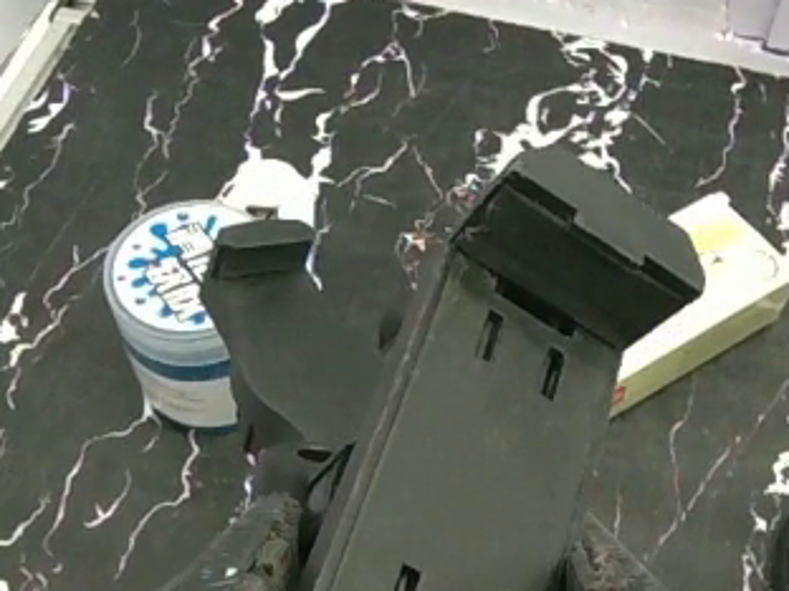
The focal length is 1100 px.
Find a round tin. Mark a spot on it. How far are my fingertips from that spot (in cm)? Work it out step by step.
Where the fingertips would meet: at (425, 527), depth ≈ 14.9 cm
Round tin: at (170, 299), depth ≈ 39.6 cm
Forward = object depth - fingertip depth = 39.6 - 14.9 = 24.7 cm
Right of the fingertips ≈ -9.6 cm
Down from the fingertips ≈ -5.3 cm
Straight-line distance = sqrt(forward^2 + right^2 + down^2) = sqrt(24.7^2 + (-9.6)^2 + (-5.3)^2) = 27.0 cm
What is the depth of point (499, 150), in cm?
53.1
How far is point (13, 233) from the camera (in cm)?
49.9
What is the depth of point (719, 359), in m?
0.47
